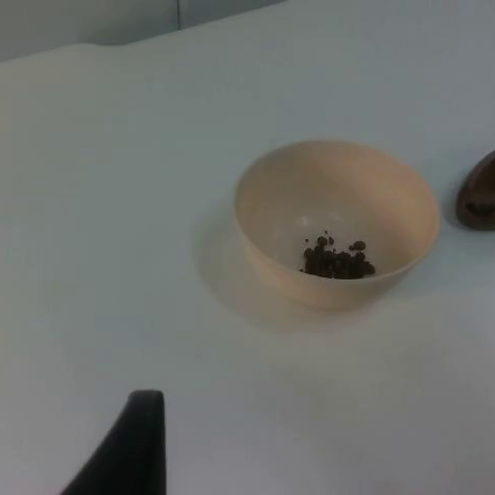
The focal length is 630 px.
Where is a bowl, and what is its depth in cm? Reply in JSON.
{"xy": [340, 188], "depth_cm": 52.2}
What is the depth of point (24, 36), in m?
0.711
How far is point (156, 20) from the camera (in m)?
0.765
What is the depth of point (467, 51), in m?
0.705
